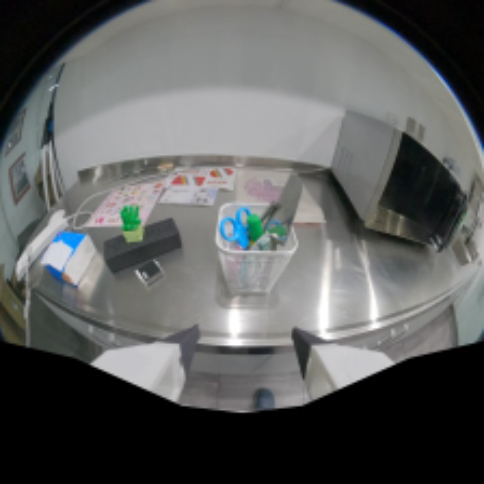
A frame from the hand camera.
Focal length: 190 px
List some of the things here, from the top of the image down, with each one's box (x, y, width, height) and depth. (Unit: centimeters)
1. printed paper sheet: [166, 166, 70, 24], 57.6 cm
2. printed paper sheet: [236, 171, 88, 54], 54.0 cm
3. gray knife: [270, 173, 32, 63], 25.7 cm
4. printed paper sheet: [86, 182, 78, 45], 49.0 cm
5. printed paper sheet: [160, 186, 58, 19], 48.8 cm
6. white mesh basket: [216, 203, 82, 91], 23.7 cm
7. green cactus figurine: [121, 205, 24, 37], 29.1 cm
8. blue scissors: [218, 207, 33, 44], 26.3 cm
9. black rectangular speaker: [104, 218, 78, 54], 32.5 cm
10. small black square device: [134, 259, 30, 26], 29.3 cm

